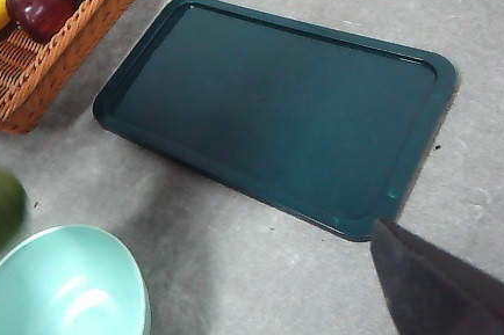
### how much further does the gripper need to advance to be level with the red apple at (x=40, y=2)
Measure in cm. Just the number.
39.1

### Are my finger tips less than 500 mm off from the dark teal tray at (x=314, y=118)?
yes

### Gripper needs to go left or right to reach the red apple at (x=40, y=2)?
left

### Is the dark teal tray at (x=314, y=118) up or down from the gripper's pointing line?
down

